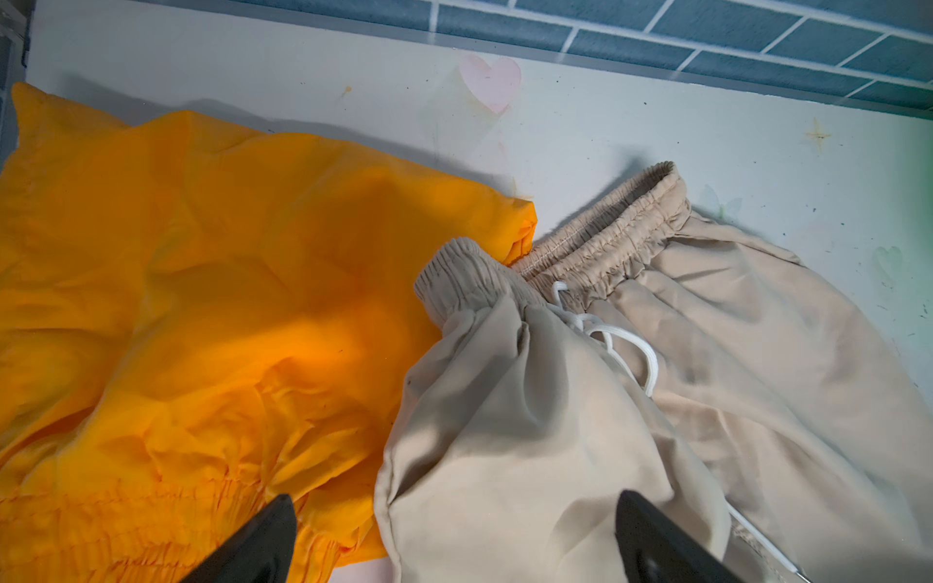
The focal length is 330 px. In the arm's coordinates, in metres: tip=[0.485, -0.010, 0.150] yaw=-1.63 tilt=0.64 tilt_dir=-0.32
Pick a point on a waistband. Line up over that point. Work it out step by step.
Waistband: pixel (600, 249)
Where the gripper would land: (430, 458)
Offset right in the picture ≈ 0.145 m
Offset up in the picture ≈ 0.122 m
Picture right, in the arm's axes = (cos(yaw), sin(yaw)) = (cos(-1.63), sin(-1.63)) = (-0.059, -0.998)
Picture up, in the arm's axes = (-sin(yaw), cos(yaw)) = (0.998, -0.059)
Move = offset right × picture right + offset up × picture up = 0.145 × (-0.059, -0.998) + 0.122 × (0.998, -0.059) = (0.113, -0.152) m
Target = tip + move = (0.485, -0.010) + (0.113, -0.152) = (0.598, -0.162) m
Length of the move = √(0.113² + (-0.152)²) = 0.189 m
Already lined up (within 0.02 m)? 0.189 ≥ 0.02, so no
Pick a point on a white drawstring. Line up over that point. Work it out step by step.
White drawstring: pixel (604, 326)
Where the gripper would land: (430, 458)
Offset right in the picture ≈ 0.121 m
Offset up in the picture ≈ 0.060 m
Picture right, in the arm's axes = (cos(yaw), sin(yaw)) = (cos(-1.63), sin(-1.63)) = (-0.059, -0.998)
Picture up, in the arm's axes = (-sin(yaw), cos(yaw)) = (0.998, -0.059)
Move = offset right × picture right + offset up × picture up = 0.121 × (-0.059, -0.998) + 0.060 × (0.998, -0.059) = (0.053, -0.124) m
Target = tip + move = (0.485, -0.010) + (0.053, -0.124) = (0.538, -0.134) m
Length of the move = √(0.053² + (-0.124)²) = 0.135 m
Already lined up (within 0.02 m)? 0.135 ≥ 0.02, so no
